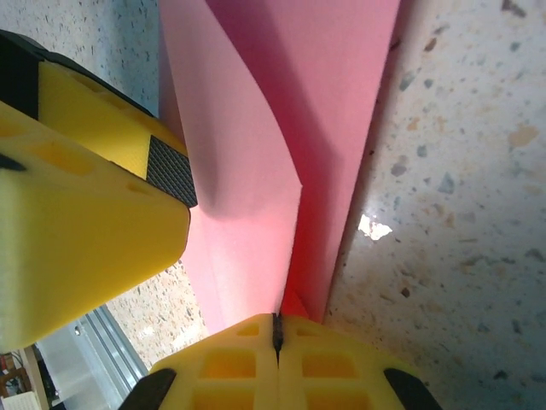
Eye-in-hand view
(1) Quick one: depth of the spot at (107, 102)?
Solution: About 107 millimeters.
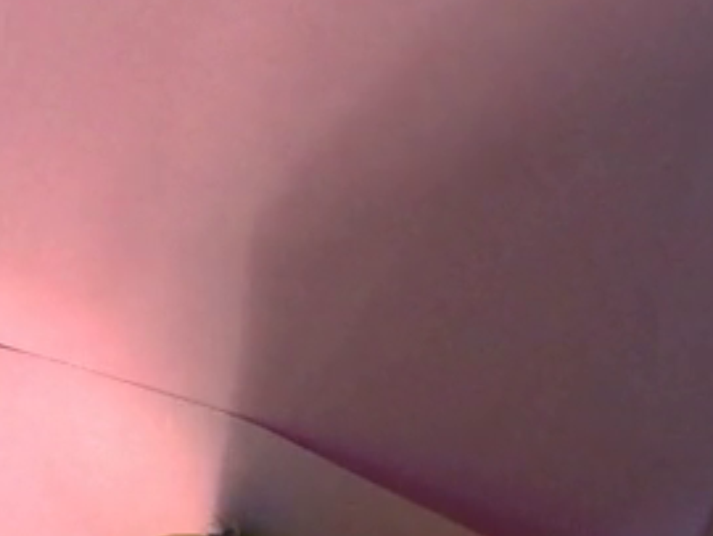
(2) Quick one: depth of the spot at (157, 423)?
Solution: About 92 millimeters.
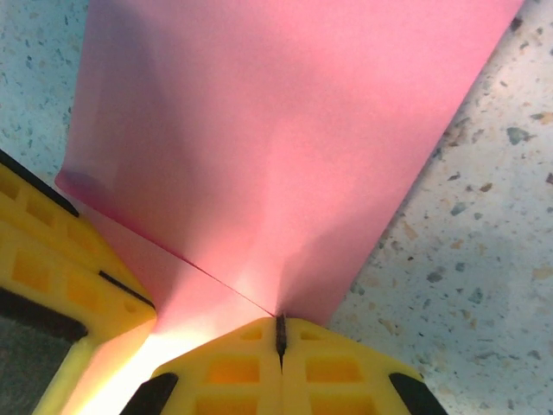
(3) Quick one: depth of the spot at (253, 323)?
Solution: About 85 millimeters.
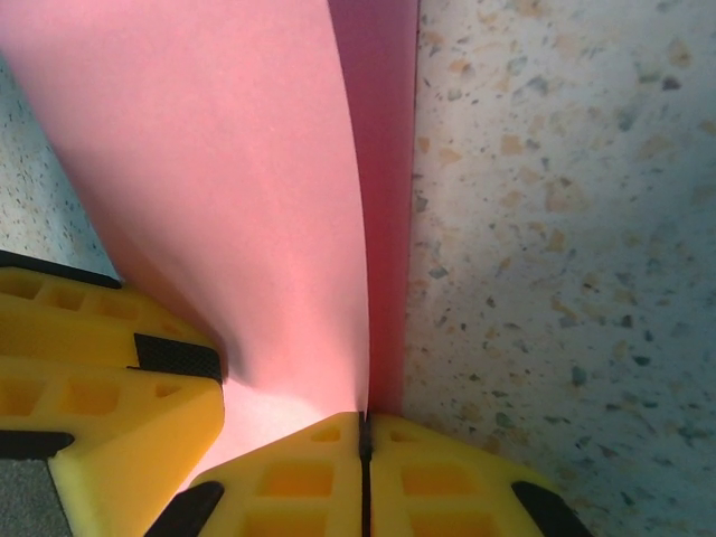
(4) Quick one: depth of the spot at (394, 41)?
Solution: About 63 millimeters.
